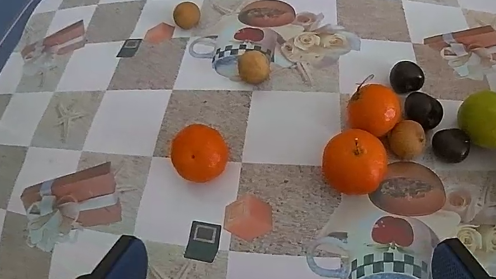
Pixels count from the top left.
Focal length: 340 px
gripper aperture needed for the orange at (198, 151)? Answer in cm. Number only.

3

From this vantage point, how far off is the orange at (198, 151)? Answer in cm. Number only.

20

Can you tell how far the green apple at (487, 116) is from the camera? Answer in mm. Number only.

194

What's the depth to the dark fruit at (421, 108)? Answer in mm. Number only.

221

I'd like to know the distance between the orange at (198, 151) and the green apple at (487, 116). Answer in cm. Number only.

18

